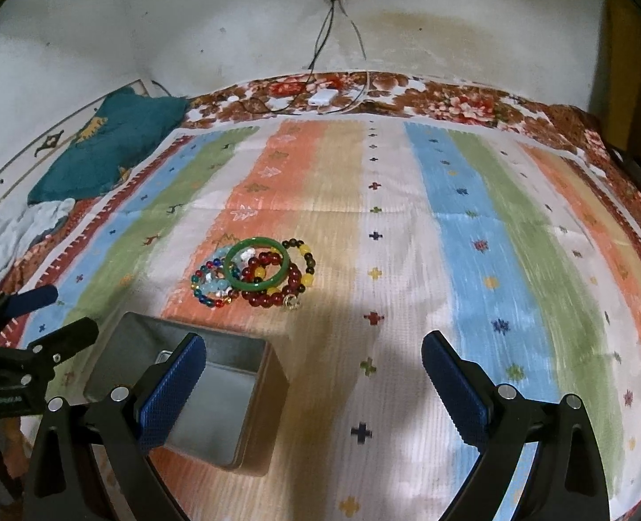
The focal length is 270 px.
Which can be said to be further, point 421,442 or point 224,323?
point 224,323

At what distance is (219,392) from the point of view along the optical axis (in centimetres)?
20.5

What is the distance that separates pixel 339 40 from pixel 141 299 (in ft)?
3.321

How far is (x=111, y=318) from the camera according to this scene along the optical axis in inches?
10.16

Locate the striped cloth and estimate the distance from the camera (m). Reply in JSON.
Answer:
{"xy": [474, 261], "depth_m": 0.289}

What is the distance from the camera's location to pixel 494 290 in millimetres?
259

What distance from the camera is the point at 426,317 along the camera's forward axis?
0.241 metres

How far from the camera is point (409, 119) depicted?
641 mm

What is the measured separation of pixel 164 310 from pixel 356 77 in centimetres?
95.1

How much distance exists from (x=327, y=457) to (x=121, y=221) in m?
0.516

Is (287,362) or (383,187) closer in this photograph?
(287,362)

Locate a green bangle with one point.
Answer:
[257,270]

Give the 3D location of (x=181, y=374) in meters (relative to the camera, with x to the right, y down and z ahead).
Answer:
(-0.049, 0.040, 0.081)

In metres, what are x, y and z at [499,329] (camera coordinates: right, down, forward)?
(0.180, 0.069, 0.224)

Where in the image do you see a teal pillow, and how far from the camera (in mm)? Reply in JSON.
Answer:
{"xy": [111, 146], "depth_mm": 554}

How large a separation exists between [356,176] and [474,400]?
0.418 meters

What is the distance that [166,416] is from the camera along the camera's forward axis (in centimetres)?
6.6

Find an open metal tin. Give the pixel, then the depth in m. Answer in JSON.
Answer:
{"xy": [213, 394], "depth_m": 0.203}

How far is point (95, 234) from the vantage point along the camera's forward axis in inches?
15.93

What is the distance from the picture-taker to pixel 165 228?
1.253 feet

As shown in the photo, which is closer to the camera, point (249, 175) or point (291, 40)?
point (249, 175)
